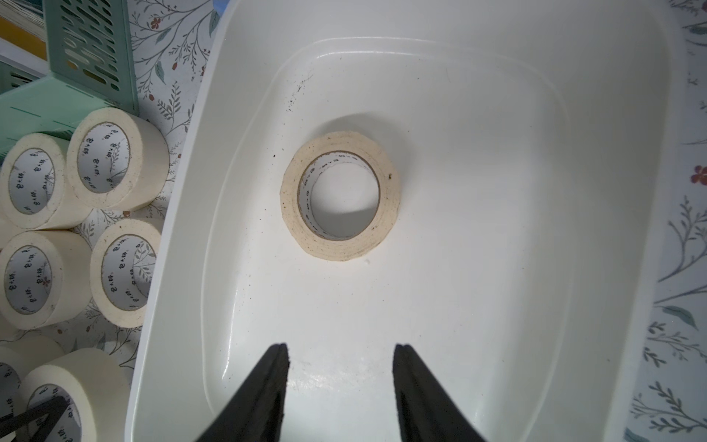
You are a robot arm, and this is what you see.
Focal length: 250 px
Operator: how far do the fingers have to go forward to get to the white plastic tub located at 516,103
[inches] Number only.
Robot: 8.2
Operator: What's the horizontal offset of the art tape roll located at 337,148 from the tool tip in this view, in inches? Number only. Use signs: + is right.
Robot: -0.4
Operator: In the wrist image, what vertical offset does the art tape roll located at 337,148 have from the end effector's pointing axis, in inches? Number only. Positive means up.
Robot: 1.4
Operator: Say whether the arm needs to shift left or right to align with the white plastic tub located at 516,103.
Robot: right
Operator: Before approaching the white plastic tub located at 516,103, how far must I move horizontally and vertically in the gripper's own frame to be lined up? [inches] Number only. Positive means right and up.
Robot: [6.7, 2.9]
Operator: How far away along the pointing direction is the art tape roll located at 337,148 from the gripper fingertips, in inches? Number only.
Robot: 7.3
